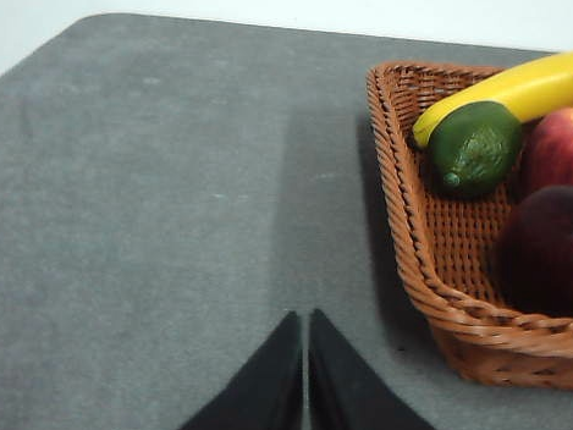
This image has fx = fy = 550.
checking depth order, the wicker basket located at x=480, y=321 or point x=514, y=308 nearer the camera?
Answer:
wicker basket located at x=480, y=321
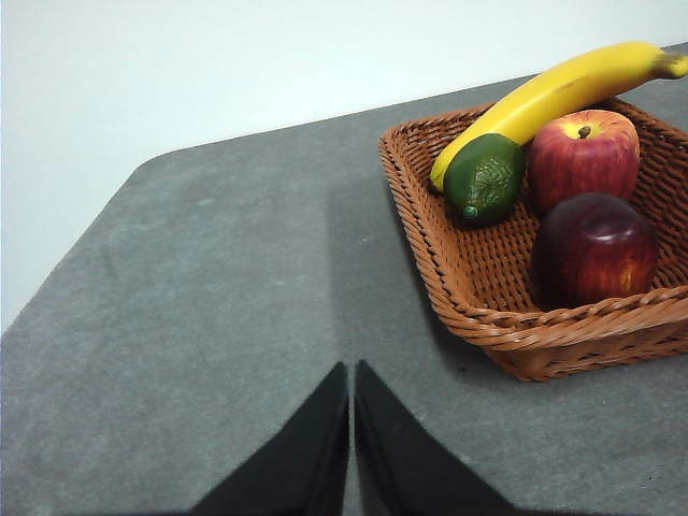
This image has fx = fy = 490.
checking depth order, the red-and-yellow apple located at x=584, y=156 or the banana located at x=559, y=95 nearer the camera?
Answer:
red-and-yellow apple
